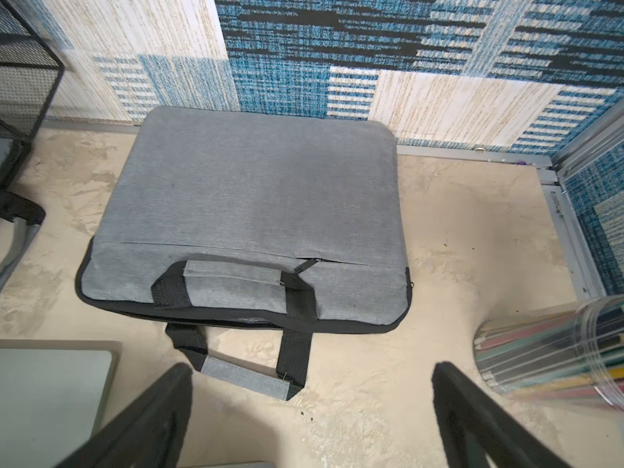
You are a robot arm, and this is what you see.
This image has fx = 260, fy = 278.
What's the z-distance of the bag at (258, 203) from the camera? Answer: 36.4 cm.
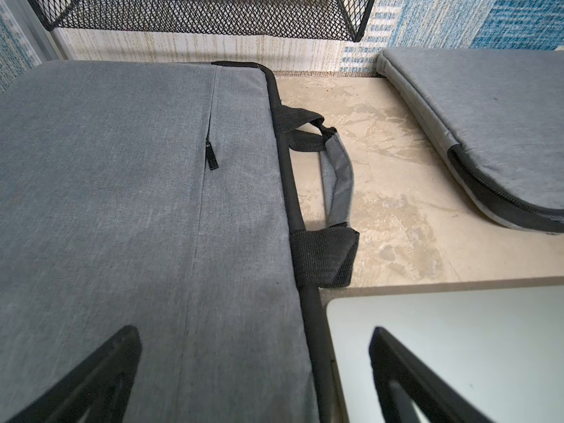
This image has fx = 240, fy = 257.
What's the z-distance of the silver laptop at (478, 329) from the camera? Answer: 16.8 cm.
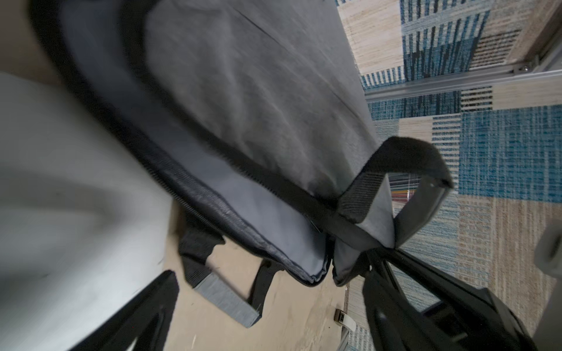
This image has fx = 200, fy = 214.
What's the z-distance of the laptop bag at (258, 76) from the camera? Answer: 11.0 cm.
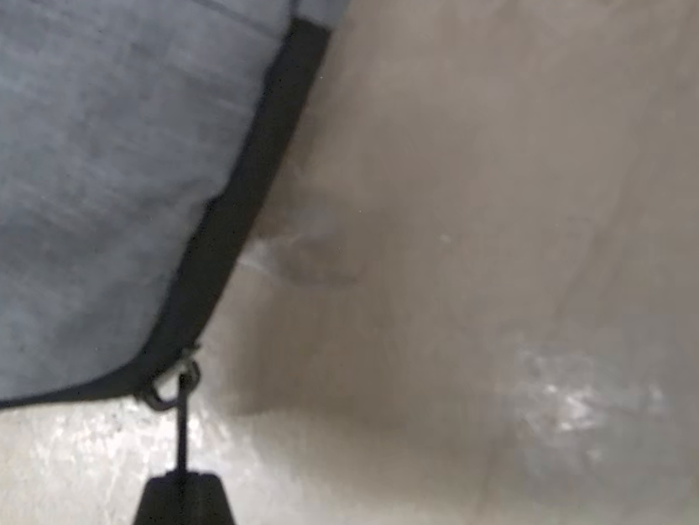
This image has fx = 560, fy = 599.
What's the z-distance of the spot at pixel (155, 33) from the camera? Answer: 6.8 cm.
